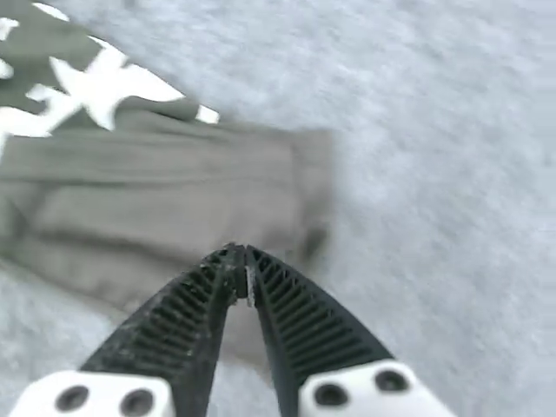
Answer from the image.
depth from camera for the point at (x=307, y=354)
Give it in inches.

~3.5 in.

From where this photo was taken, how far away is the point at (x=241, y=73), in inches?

~7.9 in.

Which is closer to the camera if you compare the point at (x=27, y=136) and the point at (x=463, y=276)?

The point at (x=27, y=136).

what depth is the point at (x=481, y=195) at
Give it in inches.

~9.2 in.

